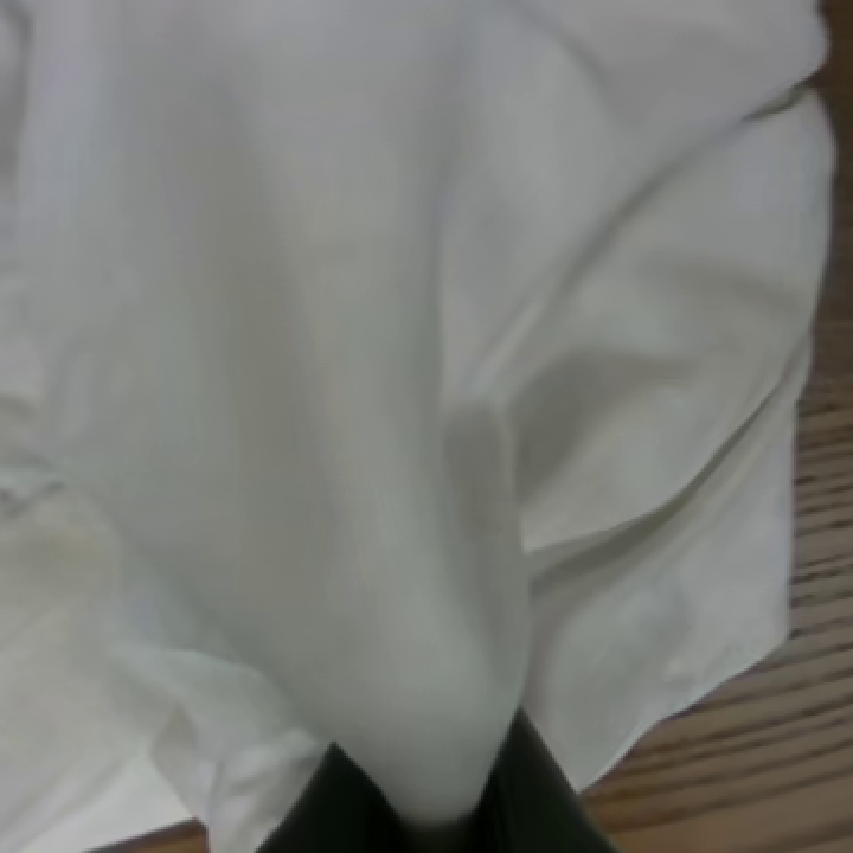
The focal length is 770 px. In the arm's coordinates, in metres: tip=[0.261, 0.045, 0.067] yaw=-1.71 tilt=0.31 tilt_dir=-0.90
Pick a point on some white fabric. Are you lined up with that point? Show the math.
White fabric: at (254, 311)
Spot straight below the gripper: (377, 521)
Gap right in the image ≈ -0.024 m
Gap up in the image ≈ 0.044 m
Image right, in the arm's axes = (cos(yaw), sin(yaw)) = (cos(-1.71), sin(-1.71)) = (-0.139, -0.990)
Image up, in the arm's axes = (-sin(yaw), cos(yaw)) = (0.990, -0.139)
Move = gap right × image right + gap up × image up = -0.024 × (-0.139, -0.990) + 0.044 × (0.990, -0.139) = (0.047, 0.018) m
Target = tip + move = (0.261, 0.045) + (0.047, 0.018) = (0.308, 0.063) m
Distance to move = √(0.047² + 0.018²) = 0.050 m
Lined up (within 0.02 m)? 0.050 ≥ 0.02, so no
